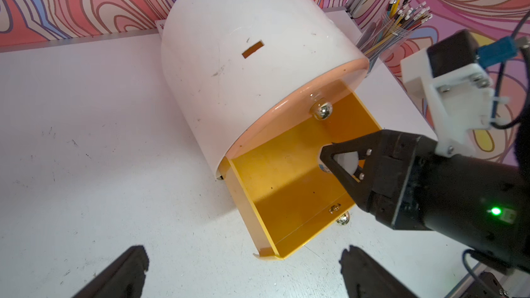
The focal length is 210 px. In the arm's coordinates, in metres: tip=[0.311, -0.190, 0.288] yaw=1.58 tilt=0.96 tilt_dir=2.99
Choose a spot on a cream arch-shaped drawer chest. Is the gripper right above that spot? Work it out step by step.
Cream arch-shaped drawer chest: pixel (234, 36)
Spot straight below the gripper: (204, 256)
Gap right in the picture ≈ 0.000 m
Gap up in the picture ≈ 0.180 m
Picture right, in the arm's axes = (cos(yaw), sin(yaw)) = (cos(1.58), sin(1.58)) = (-0.009, 1.000)
Picture up, in the arm's axes = (-sin(yaw), cos(yaw)) = (-1.000, -0.009)
Move = gap right × picture right + gap up × picture up = 0.000 × (-0.009, 1.000) + 0.180 × (-1.000, -0.009) = (-0.180, -0.002) m
New position = tip + move = (0.311, -0.190) + (-0.180, -0.002) = (0.131, -0.192) m
Length of the move = √((-0.180)² + (-0.002)²) = 0.180 m
Lined up (within 0.02 m)? 0.180 ≥ 0.02, so no
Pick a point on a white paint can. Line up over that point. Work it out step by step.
White paint can: pixel (344, 162)
Spot straight below the gripper: (204, 256)
Gap right in the picture ≈ 0.134 m
Gap up in the picture ≈ 0.086 m
Picture right, in the arm's axes = (cos(yaw), sin(yaw)) = (cos(1.58), sin(1.58)) = (-0.009, 1.000)
Picture up, in the arm's axes = (-sin(yaw), cos(yaw)) = (-1.000, -0.009)
Move = gap right × picture right + gap up × picture up = 0.134 × (-0.009, 1.000) + 0.086 × (-1.000, -0.009) = (-0.087, 0.133) m
New position = tip + move = (0.311, -0.190) + (-0.087, 0.133) = (0.224, -0.057) m
Length of the move = √((-0.087)² + 0.133²) = 0.159 m
Lined up before moving (within 0.02 m)? 0.159 ≥ 0.02, so no
